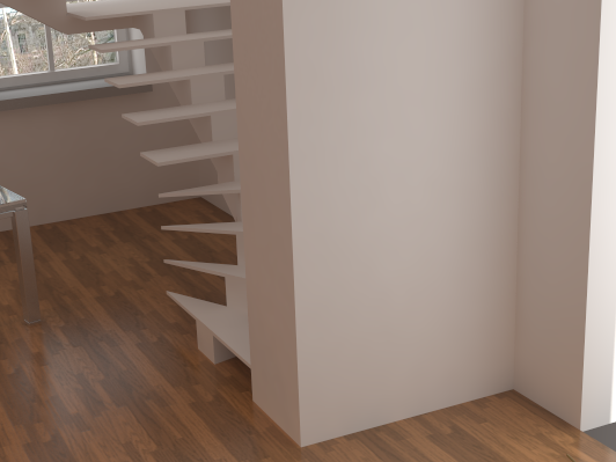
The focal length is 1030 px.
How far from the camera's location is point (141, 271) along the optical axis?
6649 millimetres

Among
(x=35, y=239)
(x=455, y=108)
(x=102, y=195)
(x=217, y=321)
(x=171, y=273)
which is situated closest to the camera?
(x=455, y=108)

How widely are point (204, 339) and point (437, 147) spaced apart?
172 centimetres

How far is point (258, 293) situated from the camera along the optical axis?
459cm

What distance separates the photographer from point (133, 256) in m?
6.94

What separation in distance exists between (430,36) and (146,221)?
155 inches

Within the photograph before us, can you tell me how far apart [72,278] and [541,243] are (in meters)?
3.23

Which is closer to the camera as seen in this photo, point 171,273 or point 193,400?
point 193,400

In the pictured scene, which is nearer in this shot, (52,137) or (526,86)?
(526,86)

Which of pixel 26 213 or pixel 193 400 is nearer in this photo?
pixel 193 400

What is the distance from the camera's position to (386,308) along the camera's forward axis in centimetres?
448

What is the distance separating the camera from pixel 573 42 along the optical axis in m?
4.17

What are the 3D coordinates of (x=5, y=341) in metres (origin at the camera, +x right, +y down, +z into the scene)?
(-1.69, 0.62, 5.63)

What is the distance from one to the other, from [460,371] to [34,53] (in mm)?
6126

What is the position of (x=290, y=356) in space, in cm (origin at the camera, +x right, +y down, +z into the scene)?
(-8, 53, 440)

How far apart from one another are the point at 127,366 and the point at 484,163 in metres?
2.10

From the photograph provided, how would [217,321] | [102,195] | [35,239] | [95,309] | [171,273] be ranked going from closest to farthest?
[217,321] → [95,309] → [171,273] → [35,239] → [102,195]

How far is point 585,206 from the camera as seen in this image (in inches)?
169

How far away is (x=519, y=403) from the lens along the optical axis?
4807mm

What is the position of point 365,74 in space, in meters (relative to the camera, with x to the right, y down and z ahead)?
(0.23, -0.62, 4.13)

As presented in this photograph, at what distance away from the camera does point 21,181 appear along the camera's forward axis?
757 cm

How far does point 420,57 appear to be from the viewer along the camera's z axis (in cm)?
423

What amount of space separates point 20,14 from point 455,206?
6.09 meters
